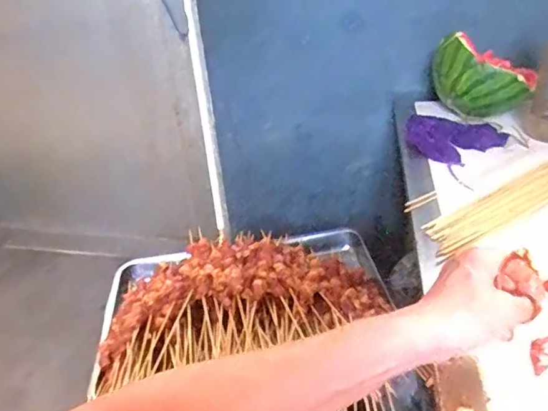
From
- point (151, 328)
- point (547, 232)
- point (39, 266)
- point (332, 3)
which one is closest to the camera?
point (547, 232)

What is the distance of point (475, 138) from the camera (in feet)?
2.617

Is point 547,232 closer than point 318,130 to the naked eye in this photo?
Yes

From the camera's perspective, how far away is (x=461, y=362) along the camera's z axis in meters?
0.436

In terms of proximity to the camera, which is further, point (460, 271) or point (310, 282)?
point (310, 282)

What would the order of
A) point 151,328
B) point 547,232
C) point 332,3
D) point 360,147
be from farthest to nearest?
point 360,147 → point 332,3 → point 151,328 → point 547,232

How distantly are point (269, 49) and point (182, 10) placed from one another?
224mm

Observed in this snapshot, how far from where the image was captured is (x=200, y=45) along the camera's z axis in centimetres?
110.7

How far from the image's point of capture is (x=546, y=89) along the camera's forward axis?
748mm

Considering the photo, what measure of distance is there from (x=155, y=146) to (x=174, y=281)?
671 millimetres

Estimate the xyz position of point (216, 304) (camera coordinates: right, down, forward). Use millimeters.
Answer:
(-82, 140, 700)

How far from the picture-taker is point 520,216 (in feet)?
2.025

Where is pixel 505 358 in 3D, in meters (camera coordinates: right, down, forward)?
(0.206, 0.136, 0.440)

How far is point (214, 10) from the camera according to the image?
1.067 meters

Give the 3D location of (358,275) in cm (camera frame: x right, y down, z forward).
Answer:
(13.8, 11.4, 80.8)

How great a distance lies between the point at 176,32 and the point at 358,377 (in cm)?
100.3

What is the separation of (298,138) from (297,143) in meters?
0.014

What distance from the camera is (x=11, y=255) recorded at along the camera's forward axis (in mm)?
1450

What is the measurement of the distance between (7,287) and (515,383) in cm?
132.1

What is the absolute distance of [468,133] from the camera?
31.95 inches

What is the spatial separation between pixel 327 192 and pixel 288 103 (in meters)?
0.224

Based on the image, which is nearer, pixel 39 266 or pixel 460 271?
pixel 460 271

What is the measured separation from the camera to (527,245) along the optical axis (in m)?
0.562
